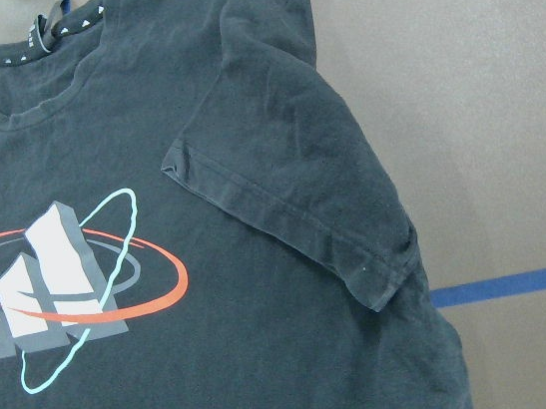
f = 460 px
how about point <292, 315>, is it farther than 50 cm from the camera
No
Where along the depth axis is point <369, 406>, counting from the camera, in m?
0.241 m
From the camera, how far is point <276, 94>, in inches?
11.0 in
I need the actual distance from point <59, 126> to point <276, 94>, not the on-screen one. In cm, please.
21.1 cm
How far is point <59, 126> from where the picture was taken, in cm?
38.6 cm
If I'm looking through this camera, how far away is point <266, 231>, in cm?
28.5 cm
